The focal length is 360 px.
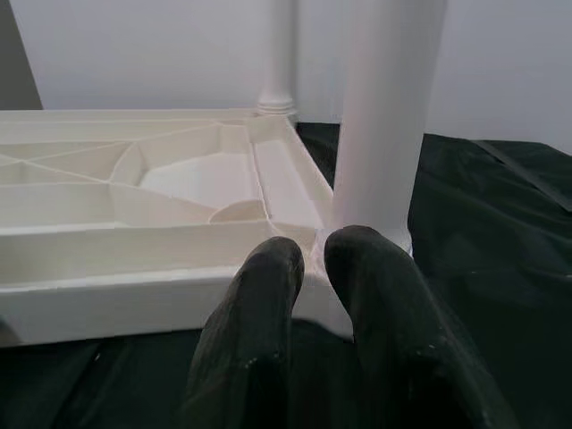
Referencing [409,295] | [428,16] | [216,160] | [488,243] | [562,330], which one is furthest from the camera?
[216,160]

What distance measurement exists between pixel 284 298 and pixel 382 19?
0.107 meters

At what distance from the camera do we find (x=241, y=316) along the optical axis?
0.205 ft

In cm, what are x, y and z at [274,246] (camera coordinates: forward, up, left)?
(8.9, -0.9, 0.3)

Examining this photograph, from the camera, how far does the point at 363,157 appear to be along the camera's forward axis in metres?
0.148

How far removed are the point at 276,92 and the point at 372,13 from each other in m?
0.360

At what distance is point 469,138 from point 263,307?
1.805 feet

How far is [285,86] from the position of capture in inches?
18.72

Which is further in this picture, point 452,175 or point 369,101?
point 452,175

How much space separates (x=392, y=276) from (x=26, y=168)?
30.1 cm

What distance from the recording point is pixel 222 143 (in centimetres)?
38.7

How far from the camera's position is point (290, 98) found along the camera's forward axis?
478 millimetres

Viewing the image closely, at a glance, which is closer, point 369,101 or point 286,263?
point 286,263

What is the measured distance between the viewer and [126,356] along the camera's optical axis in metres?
0.167

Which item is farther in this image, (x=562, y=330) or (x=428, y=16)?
(x=562, y=330)

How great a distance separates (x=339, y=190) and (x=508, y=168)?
36.1cm

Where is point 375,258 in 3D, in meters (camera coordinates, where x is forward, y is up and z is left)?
(0.077, -0.010, -0.019)

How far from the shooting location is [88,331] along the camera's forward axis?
177mm

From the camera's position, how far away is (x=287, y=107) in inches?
18.72

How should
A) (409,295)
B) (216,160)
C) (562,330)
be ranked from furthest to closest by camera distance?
(216,160)
(562,330)
(409,295)

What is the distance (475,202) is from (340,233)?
288 mm

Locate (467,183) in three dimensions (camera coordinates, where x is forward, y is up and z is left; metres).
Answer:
(0.380, 0.027, -0.193)

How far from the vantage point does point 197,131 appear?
37.3 cm
